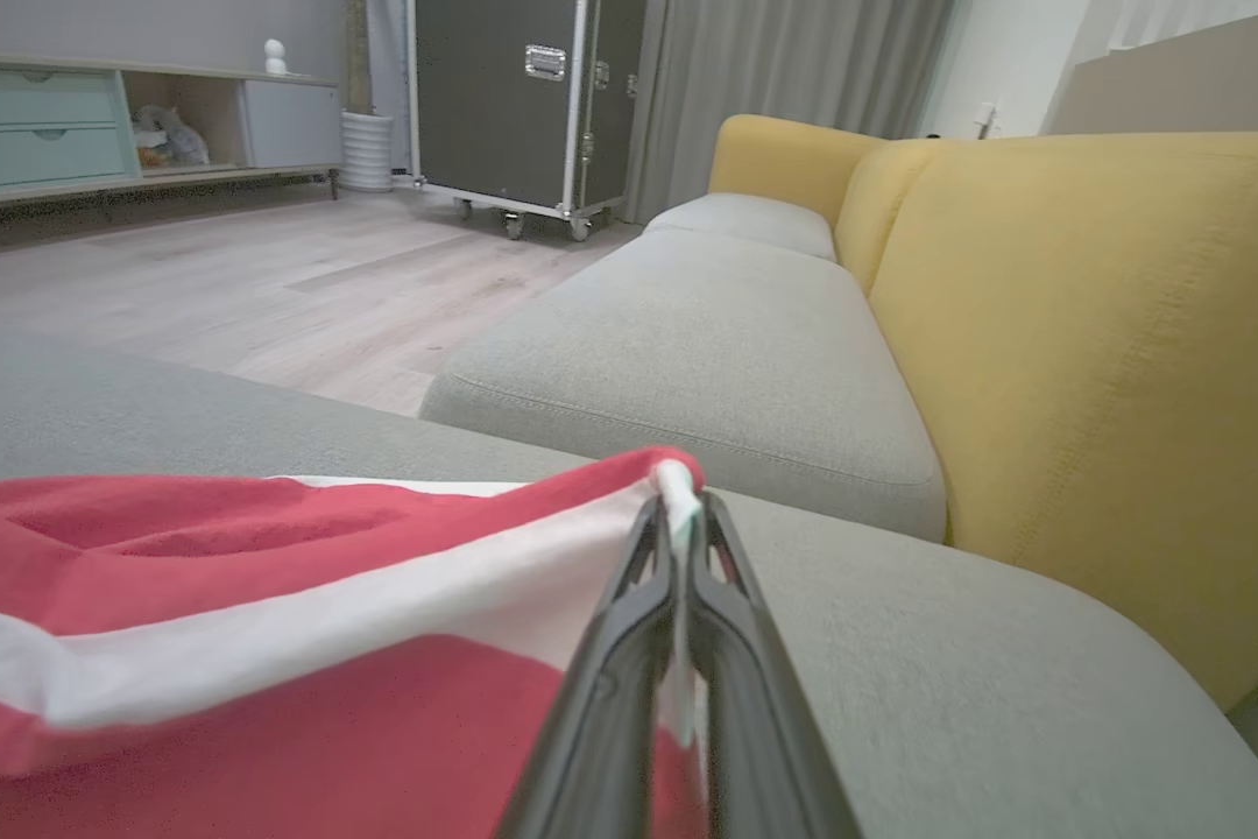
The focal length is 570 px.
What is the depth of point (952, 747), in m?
0.251
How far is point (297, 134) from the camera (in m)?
2.360
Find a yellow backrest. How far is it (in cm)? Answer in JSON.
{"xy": [1147, 289], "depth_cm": 42.0}
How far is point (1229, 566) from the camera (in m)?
0.464
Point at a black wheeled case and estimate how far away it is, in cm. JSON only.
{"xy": [527, 62], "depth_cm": 221.6}
